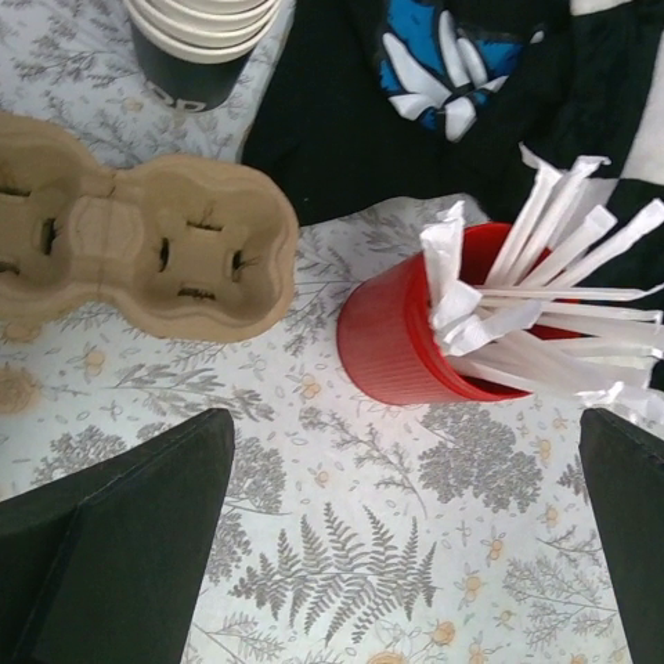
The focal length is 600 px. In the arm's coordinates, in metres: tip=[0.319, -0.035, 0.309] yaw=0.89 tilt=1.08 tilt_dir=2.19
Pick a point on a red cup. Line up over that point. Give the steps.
Red cup: pixel (396, 365)
Where the gripper would land: (225, 419)
Offset right in the picture ≈ 0.087 m
Offset up in the picture ≈ 0.033 m
Picture right, in the arm's axes = (cos(yaw), sin(yaw)) = (cos(0.89), sin(0.89)) = (0.629, 0.777)
Picture up, in the arm's axes = (-sin(yaw), cos(yaw)) = (-0.777, 0.629)
Move = offset right × picture right + offset up × picture up = 0.087 × (0.629, 0.777) + 0.033 × (-0.777, 0.629) = (0.029, 0.088) m
New position = tip + move = (0.319, -0.035) + (0.029, 0.088) = (0.348, 0.053) m
Length of the move = √(0.029² + 0.088²) = 0.093 m
Lined up already (within 0.02 m)? 0.093 ≥ 0.02, so no
